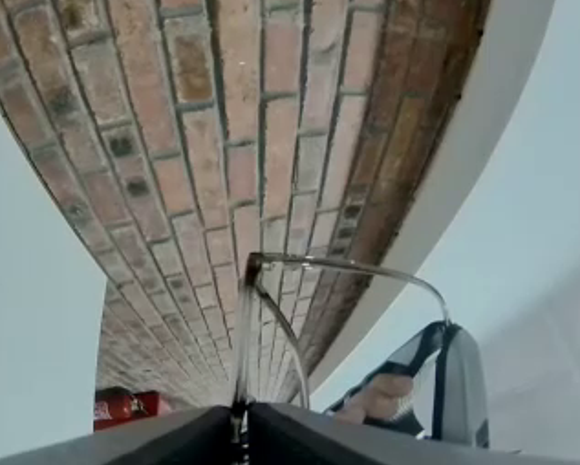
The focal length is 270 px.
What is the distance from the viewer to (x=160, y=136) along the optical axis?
1.202 ft

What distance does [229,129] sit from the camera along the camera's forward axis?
39.8cm

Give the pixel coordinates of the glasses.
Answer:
(247, 330)

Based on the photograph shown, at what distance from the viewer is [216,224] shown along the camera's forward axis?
526 millimetres

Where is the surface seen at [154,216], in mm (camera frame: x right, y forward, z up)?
(-241, 461, 33)

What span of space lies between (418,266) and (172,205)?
52.5 centimetres

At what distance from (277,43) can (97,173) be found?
12.52 inches

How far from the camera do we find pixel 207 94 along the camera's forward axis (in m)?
0.351

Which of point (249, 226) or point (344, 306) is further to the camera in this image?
point (344, 306)

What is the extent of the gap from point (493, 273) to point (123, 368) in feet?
4.269

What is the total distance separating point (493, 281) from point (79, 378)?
97.6 centimetres

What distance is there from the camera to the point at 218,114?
0.376m

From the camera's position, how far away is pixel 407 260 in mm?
651

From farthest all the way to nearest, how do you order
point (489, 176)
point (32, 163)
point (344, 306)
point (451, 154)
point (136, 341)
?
point (344, 306) → point (136, 341) → point (451, 154) → point (489, 176) → point (32, 163)

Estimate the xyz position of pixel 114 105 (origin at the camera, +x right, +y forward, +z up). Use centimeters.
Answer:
(-22.4, 31.2, 17.8)

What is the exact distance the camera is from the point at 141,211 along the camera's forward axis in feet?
1.455

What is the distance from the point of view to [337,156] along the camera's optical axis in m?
0.500

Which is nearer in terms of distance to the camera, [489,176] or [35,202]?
[35,202]
